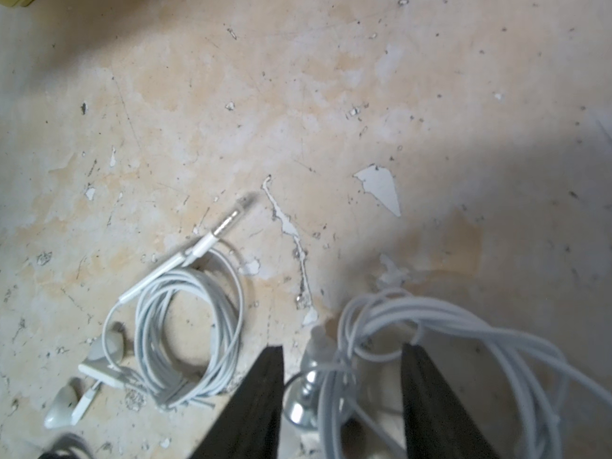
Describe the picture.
A gripper with two dark fingers is over a worn, pale surface holding coiled white earphones, a bundled white cable and a shiny metal object.
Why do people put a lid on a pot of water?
It keeps heat in so the water boils faster.
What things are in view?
earphones, a white cable, a shiny metal object, dark gripper fingers
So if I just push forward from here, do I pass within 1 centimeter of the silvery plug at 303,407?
no
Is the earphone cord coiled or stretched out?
coiled up
